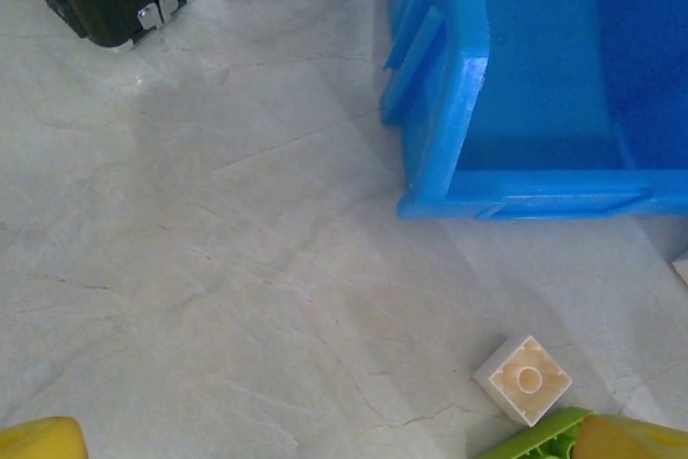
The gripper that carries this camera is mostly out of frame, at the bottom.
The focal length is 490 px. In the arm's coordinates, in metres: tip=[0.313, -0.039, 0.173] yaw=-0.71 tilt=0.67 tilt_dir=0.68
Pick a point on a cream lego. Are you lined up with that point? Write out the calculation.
Cream lego: pixel (523, 380)
Spot straight below the gripper: (285, 392)
Gap right in the image ≈ 0.116 m
Gap up in the image ≈ 0.005 m
Image right, in the arm's axes = (cos(yaw), sin(yaw)) = (cos(-0.71), sin(-0.71)) = (0.758, -0.652)
Image up, in the arm's axes = (-sin(yaw), cos(yaw)) = (0.652, 0.758)
Move = gap right × image right + gap up × image up = 0.116 × (0.758, -0.652) + 0.005 × (0.652, 0.758) = (0.091, -0.072) m
New position = tip + move = (0.313, -0.039) + (0.091, -0.072) = (0.404, -0.111) m
Distance to move = √(0.091² + (-0.072)²) = 0.116 m
Lined up (within 0.02 m)? 0.116 ≥ 0.02, so no
